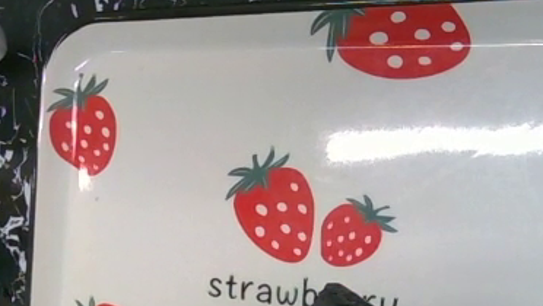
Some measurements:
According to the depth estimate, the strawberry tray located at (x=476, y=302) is 33cm from the camera.
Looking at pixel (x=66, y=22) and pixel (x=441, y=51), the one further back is pixel (x=66, y=22).
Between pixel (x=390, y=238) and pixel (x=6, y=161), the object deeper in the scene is pixel (x=6, y=161).
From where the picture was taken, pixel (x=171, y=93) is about 39cm away.
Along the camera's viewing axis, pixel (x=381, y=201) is 35cm out.
